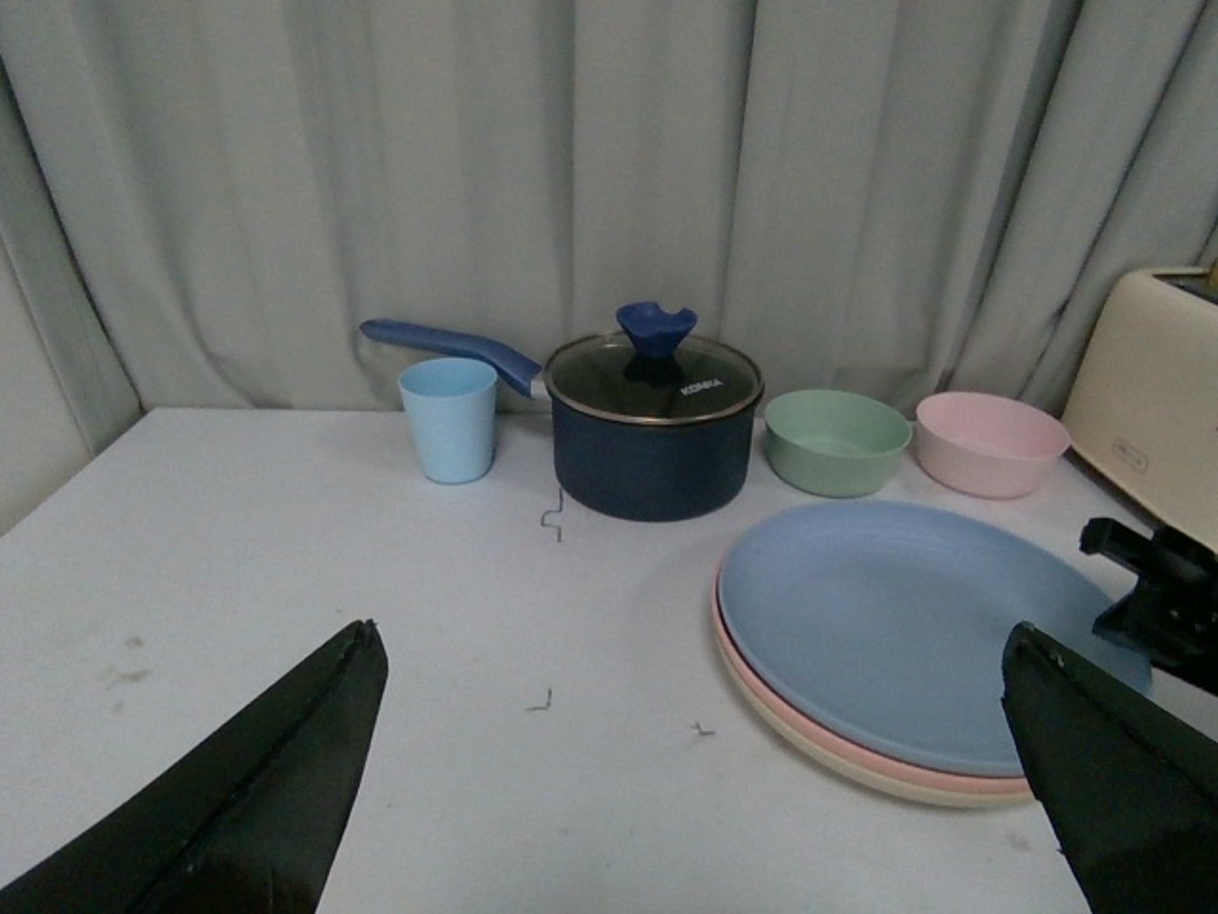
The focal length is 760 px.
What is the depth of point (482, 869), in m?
0.334
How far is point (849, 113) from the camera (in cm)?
54.5
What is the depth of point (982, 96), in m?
0.550
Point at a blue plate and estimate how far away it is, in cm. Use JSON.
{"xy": [872, 610], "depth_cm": 47.5}
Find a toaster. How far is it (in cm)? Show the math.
Pixel: (1139, 417)
Edges: (1139, 271), (1139, 503)
Size in pixels = 503 - 271 = 232 px
True size ≈ 18.5 cm
Distance = focal length × true size / size in pixels = 760 × 18.5 / 232 = 60.6 cm
